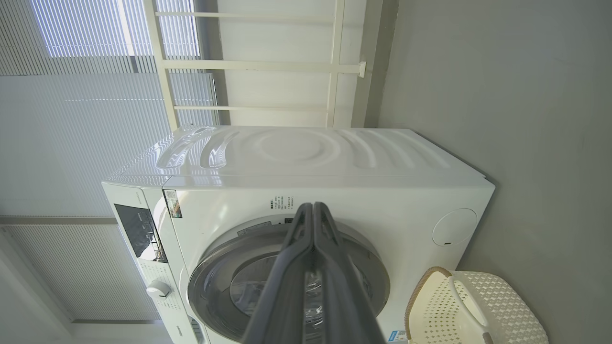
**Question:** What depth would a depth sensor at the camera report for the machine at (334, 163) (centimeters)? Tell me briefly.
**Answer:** The machine at (334, 163) appears at a camera distance of 51.4 centimeters.

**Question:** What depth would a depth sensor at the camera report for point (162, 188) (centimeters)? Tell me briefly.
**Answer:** Point (162, 188) appears at a camera distance of 42.5 centimeters.

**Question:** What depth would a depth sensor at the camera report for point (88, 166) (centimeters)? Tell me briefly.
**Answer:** Point (88, 166) appears at a camera distance of 123.8 centimeters.

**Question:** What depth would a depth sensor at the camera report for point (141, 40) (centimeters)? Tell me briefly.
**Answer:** Point (141, 40) appears at a camera distance of 100.0 centimeters.

